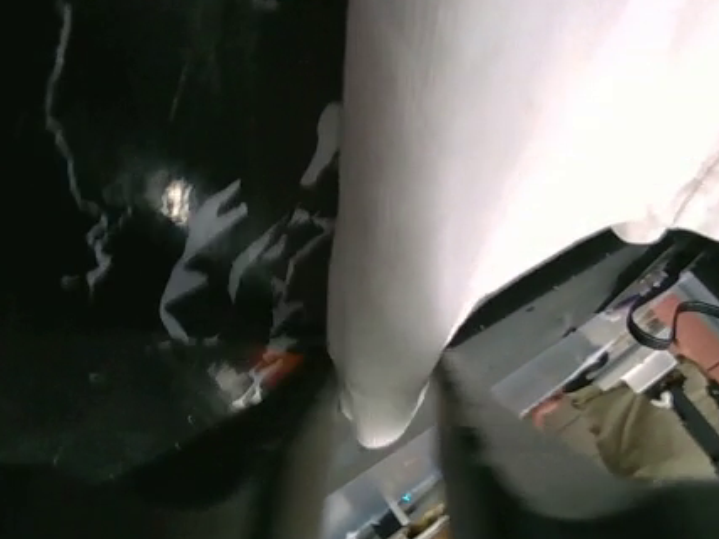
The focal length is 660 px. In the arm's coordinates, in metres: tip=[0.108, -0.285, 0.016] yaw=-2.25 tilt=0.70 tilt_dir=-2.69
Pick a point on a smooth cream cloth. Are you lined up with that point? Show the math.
Smooth cream cloth: pixel (610, 24)
Where the gripper would land if lowered vertically: (357, 329)
Offset right in the picture ≈ 0.041 m
Offset up in the picture ≈ 0.075 m
Picture right, in the arm's axes = (cos(yaw), sin(yaw)) = (cos(-2.25), sin(-2.25)) = (-0.628, -0.778)
Picture up, in the arm's axes = (-sin(yaw), cos(yaw)) = (0.778, -0.628)
Move = offset right · picture right + offset up · picture up = 0.041 · (-0.628, -0.778) + 0.075 · (0.778, -0.628) = (0.033, -0.079) m
Target = tip + move = (0.108, -0.285) + (0.033, -0.079) = (0.141, -0.364) m
Distance to move = √(0.033² + (-0.079)²) = 0.086 m
Lined up (within 0.02 m)? 0.086 ≥ 0.02, so no
